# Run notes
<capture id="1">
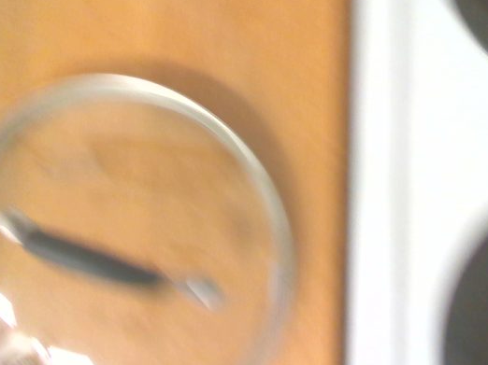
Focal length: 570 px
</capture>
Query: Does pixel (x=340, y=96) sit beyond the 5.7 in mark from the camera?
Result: Yes.
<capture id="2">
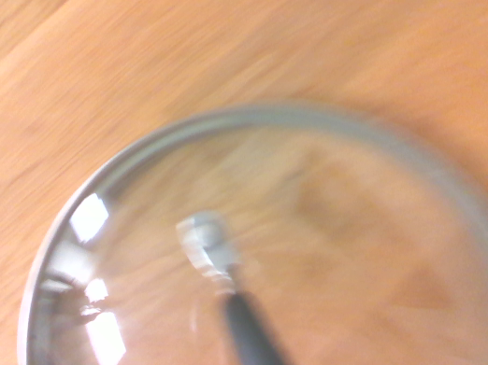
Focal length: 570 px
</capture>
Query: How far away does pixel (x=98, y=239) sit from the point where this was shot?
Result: Approx. 7.2 in.
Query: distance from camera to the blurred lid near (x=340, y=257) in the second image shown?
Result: Approx. 7.1 in.
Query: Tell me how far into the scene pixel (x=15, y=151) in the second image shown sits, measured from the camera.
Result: Approx. 7.2 in.
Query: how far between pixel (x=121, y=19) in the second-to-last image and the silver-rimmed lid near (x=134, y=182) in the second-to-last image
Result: Approx. 3.2 in.
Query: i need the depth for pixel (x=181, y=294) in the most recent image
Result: Approx. 7.2 in.
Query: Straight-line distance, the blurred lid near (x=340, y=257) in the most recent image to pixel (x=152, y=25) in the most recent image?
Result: Approx. 3.8 in.
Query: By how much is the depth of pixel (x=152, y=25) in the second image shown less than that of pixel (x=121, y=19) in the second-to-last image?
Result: 3.9 in.
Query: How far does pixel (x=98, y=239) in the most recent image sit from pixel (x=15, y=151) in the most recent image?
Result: Approx. 1.5 in.
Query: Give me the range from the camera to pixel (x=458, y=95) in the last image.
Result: Approx. 7.1 in.
